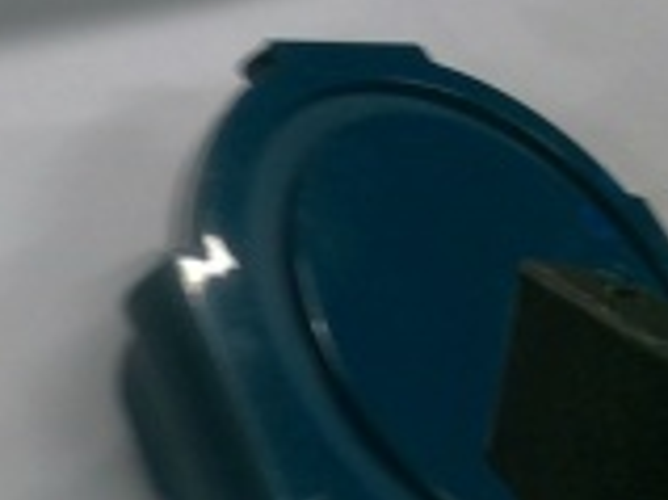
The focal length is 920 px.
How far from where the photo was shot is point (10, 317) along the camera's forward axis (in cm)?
21.1

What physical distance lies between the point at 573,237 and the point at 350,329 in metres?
0.084

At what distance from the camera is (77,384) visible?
0.694ft

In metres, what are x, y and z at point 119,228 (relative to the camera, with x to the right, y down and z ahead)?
(-0.058, -0.006, 0.247)

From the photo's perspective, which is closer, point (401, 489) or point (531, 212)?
point (401, 489)

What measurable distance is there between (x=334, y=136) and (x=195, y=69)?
4.56 inches

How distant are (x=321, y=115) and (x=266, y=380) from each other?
0.073 meters

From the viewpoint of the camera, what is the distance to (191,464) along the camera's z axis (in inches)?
6.20

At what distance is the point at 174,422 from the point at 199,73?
168 mm

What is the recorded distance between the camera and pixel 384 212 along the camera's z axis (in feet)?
0.652

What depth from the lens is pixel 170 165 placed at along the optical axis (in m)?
0.272

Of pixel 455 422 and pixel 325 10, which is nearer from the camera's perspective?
pixel 455 422

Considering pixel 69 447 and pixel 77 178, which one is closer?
pixel 69 447

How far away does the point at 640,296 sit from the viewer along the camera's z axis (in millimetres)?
107

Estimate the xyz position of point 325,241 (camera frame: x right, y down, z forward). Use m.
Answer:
(-0.002, -0.001, 0.182)

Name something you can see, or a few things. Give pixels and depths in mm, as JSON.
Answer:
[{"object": "container", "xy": [401, 384], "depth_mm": 173}]

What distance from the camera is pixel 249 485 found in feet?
0.485

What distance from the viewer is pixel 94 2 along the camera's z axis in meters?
0.293
